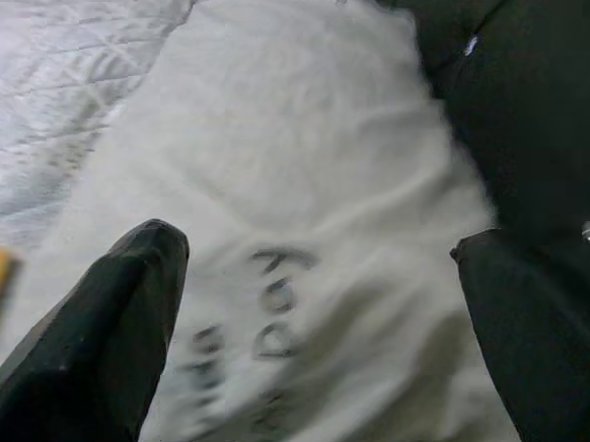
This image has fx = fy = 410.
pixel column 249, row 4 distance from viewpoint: 19 inches
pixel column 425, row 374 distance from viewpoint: 8 inches
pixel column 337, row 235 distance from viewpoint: 9 inches
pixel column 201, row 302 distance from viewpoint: 9 inches
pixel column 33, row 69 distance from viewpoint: 24 inches
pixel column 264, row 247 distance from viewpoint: 9 inches
